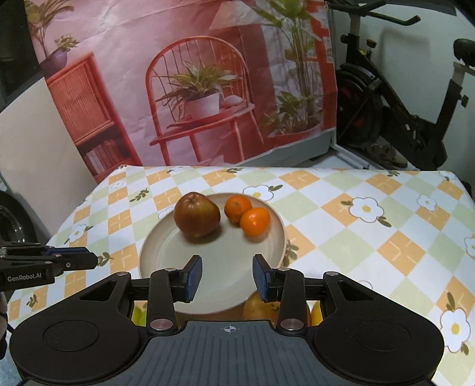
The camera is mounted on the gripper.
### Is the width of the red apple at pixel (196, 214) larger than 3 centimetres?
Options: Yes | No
Yes

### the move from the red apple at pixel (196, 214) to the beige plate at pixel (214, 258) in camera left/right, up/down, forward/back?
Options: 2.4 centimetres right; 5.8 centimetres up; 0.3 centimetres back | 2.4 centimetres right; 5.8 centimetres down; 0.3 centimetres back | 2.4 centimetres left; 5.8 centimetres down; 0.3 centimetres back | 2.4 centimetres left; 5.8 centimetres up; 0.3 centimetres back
2.4 centimetres right; 5.8 centimetres down; 0.3 centimetres back

